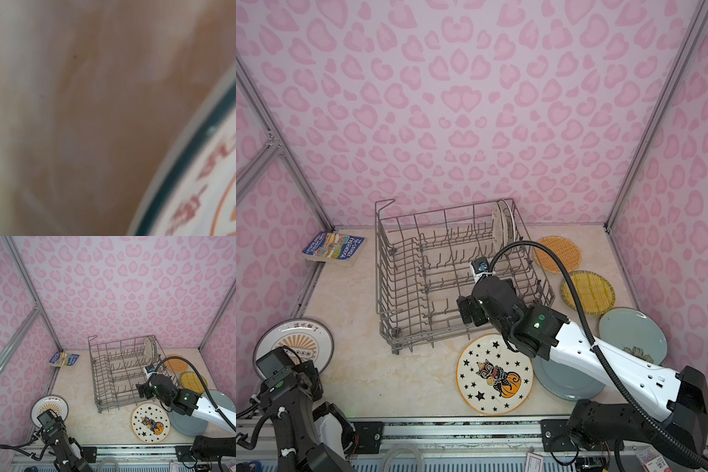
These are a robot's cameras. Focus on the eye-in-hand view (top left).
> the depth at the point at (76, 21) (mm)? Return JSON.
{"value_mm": 80}
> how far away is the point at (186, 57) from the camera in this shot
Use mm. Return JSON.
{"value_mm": 97}
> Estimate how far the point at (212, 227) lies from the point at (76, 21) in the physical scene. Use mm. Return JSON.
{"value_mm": 72}
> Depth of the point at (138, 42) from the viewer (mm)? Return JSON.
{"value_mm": 89}
